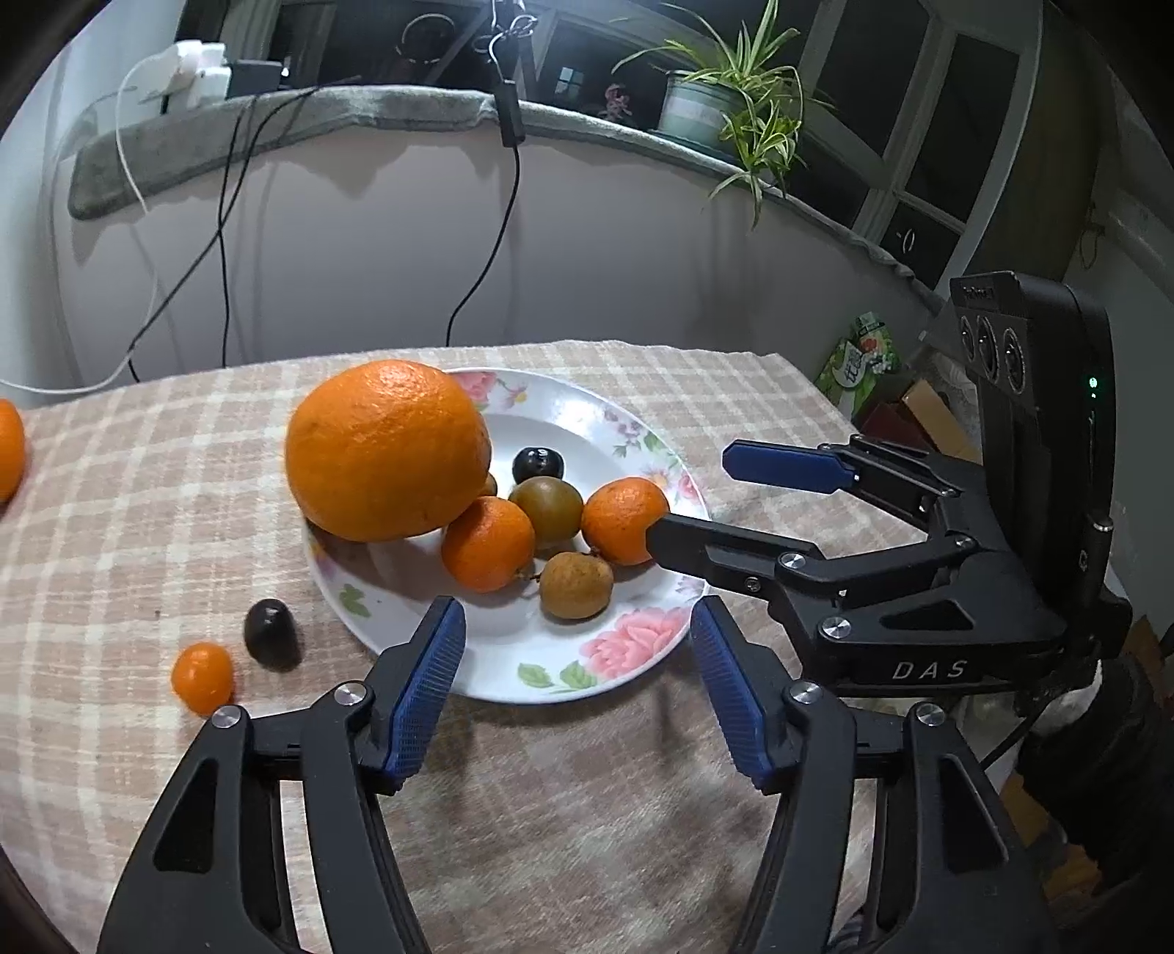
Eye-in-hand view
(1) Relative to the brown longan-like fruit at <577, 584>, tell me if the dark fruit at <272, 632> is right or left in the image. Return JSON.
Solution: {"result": "left"}
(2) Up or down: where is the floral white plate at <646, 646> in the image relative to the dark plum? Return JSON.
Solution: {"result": "down"}
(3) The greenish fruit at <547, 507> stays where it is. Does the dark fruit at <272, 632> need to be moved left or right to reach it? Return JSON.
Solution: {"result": "right"}
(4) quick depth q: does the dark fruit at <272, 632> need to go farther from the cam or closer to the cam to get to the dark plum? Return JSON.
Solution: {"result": "farther"}
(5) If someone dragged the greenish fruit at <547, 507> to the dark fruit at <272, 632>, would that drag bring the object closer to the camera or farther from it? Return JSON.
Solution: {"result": "closer"}
